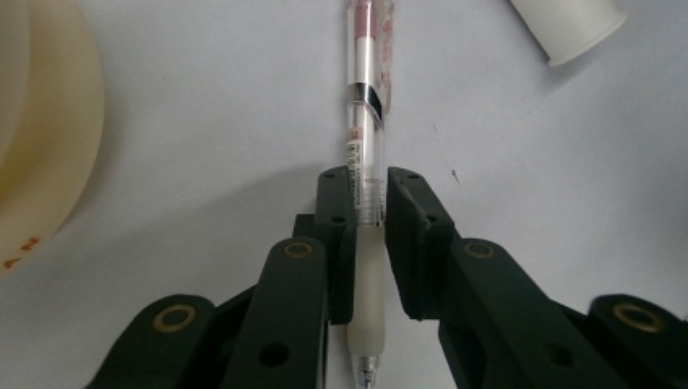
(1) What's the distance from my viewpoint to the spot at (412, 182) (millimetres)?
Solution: About 89 millimetres from the camera.
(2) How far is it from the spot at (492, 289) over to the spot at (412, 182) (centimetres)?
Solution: Somewhere around 3 centimetres.
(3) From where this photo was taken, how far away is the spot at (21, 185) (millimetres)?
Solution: Close to 62 millimetres.
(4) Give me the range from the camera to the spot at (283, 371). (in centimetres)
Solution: 5 centimetres or so.
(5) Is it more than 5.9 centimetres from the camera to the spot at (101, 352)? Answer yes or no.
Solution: Yes.
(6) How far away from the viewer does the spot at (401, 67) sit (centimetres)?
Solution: I'd estimate 12 centimetres.
